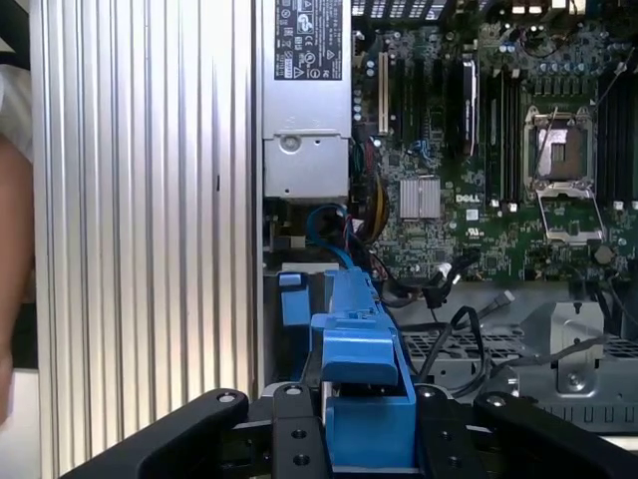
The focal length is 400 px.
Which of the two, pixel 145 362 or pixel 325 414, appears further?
pixel 145 362

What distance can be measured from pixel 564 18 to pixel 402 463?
1.606ft

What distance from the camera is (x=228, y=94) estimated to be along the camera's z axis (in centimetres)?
45.8

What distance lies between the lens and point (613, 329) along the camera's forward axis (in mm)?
439

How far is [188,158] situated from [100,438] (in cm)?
35.5

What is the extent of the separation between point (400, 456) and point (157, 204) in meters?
0.429

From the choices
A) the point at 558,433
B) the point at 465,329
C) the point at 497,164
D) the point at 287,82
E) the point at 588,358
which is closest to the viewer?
the point at 558,433

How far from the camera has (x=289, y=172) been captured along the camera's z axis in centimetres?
29.3

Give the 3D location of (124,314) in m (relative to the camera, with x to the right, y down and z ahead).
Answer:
(-0.233, 0.084, 0.466)

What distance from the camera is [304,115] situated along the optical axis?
11.40 inches

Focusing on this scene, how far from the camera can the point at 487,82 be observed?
0.419 metres

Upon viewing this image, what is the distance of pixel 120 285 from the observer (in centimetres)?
47.0

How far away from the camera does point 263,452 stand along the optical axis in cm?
10.4

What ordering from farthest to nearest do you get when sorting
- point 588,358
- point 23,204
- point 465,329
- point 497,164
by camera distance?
1. point 23,204
2. point 465,329
3. point 497,164
4. point 588,358

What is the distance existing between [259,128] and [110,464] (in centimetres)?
24.6

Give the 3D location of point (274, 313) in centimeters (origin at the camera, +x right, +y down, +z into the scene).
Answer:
(-4.0, 6.2, 35.2)

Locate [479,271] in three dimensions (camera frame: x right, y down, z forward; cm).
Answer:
(17.8, 3.1, 43.7)

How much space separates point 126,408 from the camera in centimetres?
47.2

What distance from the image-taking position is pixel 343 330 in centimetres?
12.0

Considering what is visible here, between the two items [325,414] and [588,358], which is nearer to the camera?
[325,414]

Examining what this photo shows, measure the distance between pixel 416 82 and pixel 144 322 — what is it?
16.40 inches

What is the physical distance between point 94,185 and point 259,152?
0.916 feet

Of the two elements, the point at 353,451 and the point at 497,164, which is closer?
the point at 353,451
